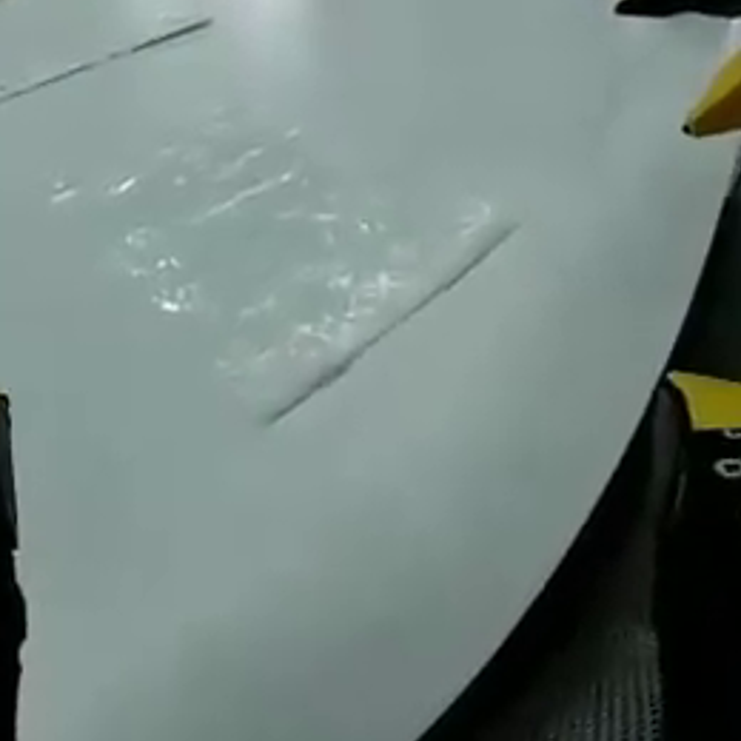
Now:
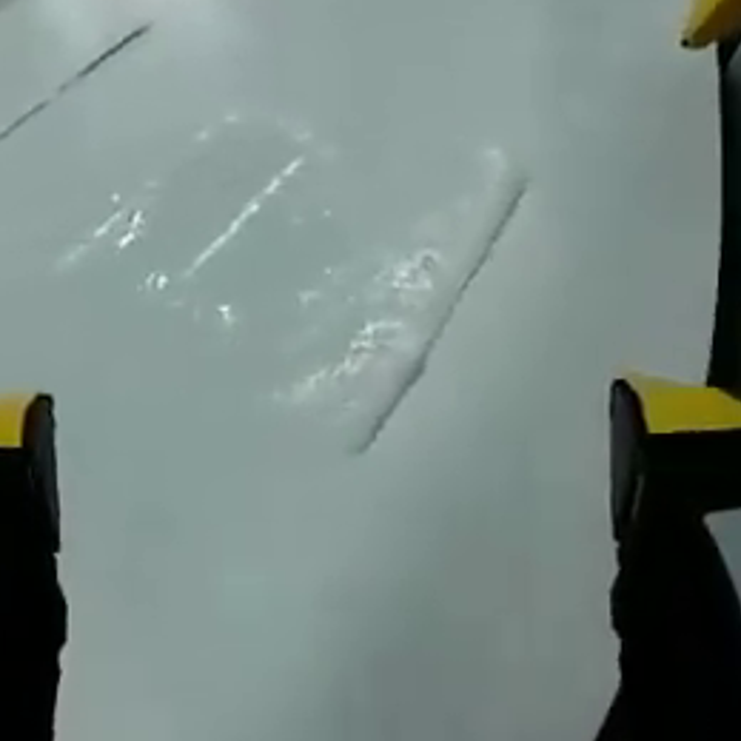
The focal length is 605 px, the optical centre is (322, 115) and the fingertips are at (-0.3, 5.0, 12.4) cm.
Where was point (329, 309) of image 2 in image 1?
[283, 299]
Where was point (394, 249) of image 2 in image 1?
[364, 261]
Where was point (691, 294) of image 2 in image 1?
[638, 366]
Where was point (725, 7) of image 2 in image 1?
[733, 99]
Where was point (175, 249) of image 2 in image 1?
[162, 216]
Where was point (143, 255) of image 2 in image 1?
[131, 215]
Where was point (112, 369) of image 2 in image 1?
[67, 312]
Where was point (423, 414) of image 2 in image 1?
[339, 409]
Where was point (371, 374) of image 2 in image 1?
[298, 363]
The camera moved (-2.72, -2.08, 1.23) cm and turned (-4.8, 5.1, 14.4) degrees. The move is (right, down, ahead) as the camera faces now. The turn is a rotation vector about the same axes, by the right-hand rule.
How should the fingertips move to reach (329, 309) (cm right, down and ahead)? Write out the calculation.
In image 1: (283, 299)
Lens distortion: small
Without the rotation = (283, 299) rotated by (4.8, -5.1, -14.4) degrees = (271, 257)
Disparity in x = 271 − 329 = -58 px
Pixels from centre = 271 − 322 = -51 px
Depth = (focal length × move right − pixels from centre × move ahead) ÷ disparity = (605 × (-2.72) − (-51) × 1.23) ÷ (-58) = (-1645.6 − (-62.73)) ÷ (-58) = -1582.87 ÷ (-58) = 27.3 cm
Right of the camera ≈ 0.3 cm
Down from the camera ≈ 9.1 cm
Offset = (right, down, depth) − fingertips = (0.3, 9.1, 27.3) − (-0.3, 5.0, 12.4) = (0.6, 4.1, 14.9) cm
Between the fingers? no
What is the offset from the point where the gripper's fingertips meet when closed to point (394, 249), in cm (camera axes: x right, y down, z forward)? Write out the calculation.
In image 1: (364, 261)
Lens distortion: small
Without the rotation = (364, 261) rotated by (4.8, -5.1, -14.4) degrees = (338, 200)
Disparity in x = 338 − 394 = -56 px
Pixels from centre = 338 − 322 = 16 px
Depth = (focal length × move right − pixels from centre × move ahead) ÷ disparity = (605 × (-2.72) − 16 × 1.23) ÷ (-56) = (-1645.6 − 19.68) ÷ (-56) = -1665.28 ÷ (-56) = 29.7 cm
Right of the camera = (x − centre x) × depth ÷ focal length = (394 − 322) × 29.7 ÷ 605 = 3.5 cm
Down from the camera = (y − centre y) × depth ÷ focal length = (249 − 115) × 29.7 ÷ 605 = 6.6 cm
Offset = (right, down, depth) − fingertips = (3.5, 6.6, 29.7) − (-0.3, 5.0, 12.4) = (3.8, 1.6, 17.3) cm
Between the fingers? no
